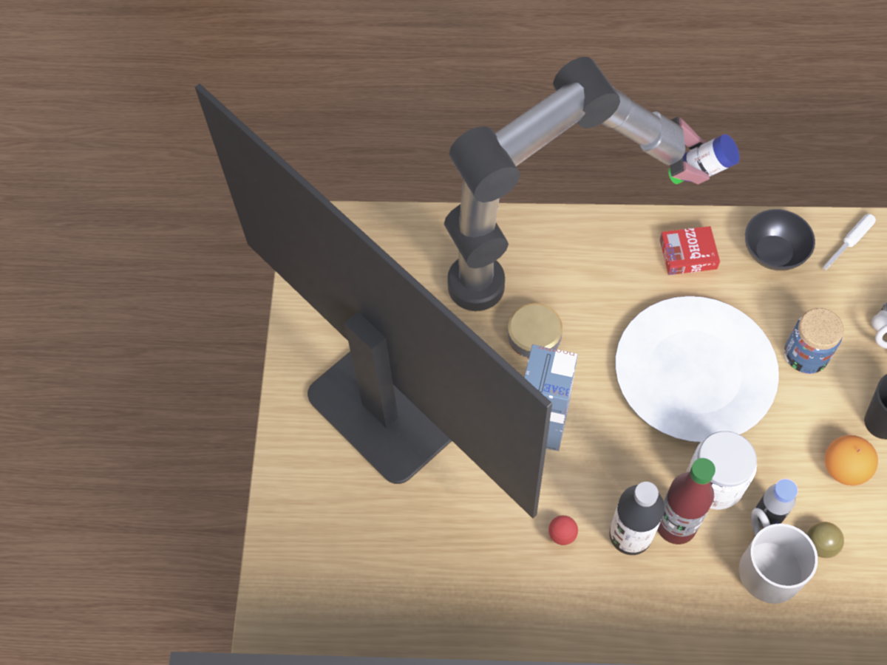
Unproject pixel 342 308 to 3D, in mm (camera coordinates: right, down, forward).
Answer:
(-140, -33, 1611)

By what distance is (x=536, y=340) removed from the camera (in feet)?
5.91

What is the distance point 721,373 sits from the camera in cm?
180.2

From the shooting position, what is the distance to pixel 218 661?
4.423 ft

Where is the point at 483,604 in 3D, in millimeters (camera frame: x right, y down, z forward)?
(56, 386, 1652)

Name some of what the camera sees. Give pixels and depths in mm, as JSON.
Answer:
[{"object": "mug", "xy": [777, 561], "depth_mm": 1665}, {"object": "ball", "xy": [826, 539], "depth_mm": 1631}]

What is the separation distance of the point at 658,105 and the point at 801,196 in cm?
41.8

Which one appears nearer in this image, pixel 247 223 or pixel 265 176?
pixel 265 176

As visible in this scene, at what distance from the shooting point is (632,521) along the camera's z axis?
1.56m

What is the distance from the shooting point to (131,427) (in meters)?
2.53

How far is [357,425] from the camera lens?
5.815 ft

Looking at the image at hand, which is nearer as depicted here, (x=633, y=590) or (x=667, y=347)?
(x=633, y=590)

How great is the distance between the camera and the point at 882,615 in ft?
5.35

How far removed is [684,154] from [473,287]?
41.2cm

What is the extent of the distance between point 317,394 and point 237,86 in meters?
1.40

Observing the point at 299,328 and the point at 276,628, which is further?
the point at 299,328

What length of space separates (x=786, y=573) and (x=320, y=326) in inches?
31.39

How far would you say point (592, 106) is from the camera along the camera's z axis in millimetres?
1679
